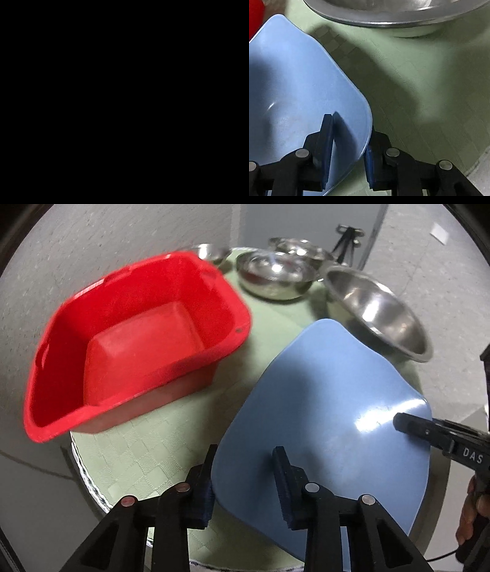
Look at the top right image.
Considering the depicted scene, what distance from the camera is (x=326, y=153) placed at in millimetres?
82

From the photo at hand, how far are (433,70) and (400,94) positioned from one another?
0.038 metres

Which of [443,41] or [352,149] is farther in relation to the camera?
[443,41]

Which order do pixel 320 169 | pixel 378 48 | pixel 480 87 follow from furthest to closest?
pixel 378 48 → pixel 480 87 → pixel 320 169

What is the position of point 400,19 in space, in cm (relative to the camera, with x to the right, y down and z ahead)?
(2.0, -4.5, 9.2)

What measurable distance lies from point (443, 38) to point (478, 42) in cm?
4.0

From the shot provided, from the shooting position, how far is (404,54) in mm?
163

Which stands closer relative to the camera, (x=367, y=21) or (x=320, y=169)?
(x=320, y=169)

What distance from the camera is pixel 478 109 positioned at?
13.1 cm

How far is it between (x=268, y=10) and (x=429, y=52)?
311 mm

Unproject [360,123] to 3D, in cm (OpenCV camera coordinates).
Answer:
(-0.5, 1.5, 10.0)

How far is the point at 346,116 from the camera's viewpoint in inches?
4.40

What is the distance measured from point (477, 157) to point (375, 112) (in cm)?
10.2

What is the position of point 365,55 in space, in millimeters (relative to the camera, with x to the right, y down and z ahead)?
(-4, -43, 175)

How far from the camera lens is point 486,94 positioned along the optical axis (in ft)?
0.431

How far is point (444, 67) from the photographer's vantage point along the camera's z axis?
0.150 meters

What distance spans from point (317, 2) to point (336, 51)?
0.073 metres

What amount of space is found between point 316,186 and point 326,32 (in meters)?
0.184

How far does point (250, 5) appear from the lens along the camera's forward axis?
21.3 cm

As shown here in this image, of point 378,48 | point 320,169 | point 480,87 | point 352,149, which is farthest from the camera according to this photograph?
point 378,48

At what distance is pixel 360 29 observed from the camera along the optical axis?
0.188 metres

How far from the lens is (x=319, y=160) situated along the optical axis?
0.074 meters
